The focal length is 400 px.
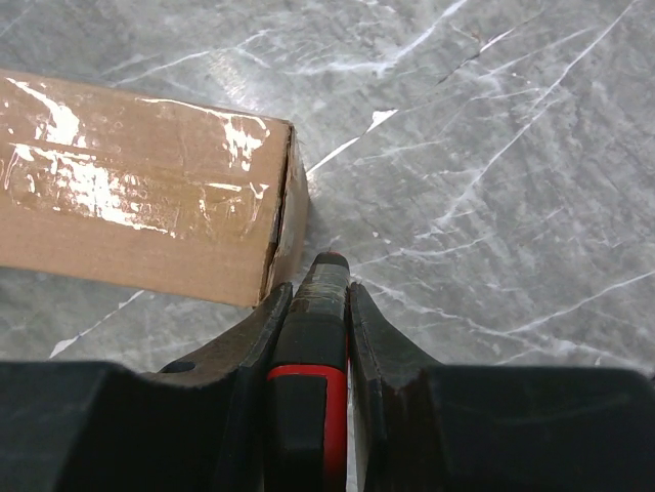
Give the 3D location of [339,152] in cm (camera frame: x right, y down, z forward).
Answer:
(0.3, -7.1, 31.2)

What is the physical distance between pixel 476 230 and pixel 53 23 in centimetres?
36.1

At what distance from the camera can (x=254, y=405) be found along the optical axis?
2.96 inches

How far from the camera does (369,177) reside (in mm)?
313

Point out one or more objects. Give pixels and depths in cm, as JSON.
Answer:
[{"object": "desk", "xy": [491, 154], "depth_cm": 31.6}]

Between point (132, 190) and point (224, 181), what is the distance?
2.8 cm

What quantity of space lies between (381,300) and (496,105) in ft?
0.588

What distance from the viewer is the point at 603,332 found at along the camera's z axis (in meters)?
0.321

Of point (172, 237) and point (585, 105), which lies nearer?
point (172, 237)

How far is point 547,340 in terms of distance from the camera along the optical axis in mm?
319

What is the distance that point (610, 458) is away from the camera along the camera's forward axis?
2.9 cm

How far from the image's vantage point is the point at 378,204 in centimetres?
31.3

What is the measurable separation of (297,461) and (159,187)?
9.0 centimetres

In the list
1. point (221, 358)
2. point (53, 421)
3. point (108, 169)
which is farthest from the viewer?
point (108, 169)

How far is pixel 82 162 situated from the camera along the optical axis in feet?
0.407

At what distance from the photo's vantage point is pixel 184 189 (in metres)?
0.125

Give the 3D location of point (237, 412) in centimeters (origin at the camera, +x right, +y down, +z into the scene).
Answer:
(-1.5, 2.7, 6.4)

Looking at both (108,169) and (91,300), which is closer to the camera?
(108,169)
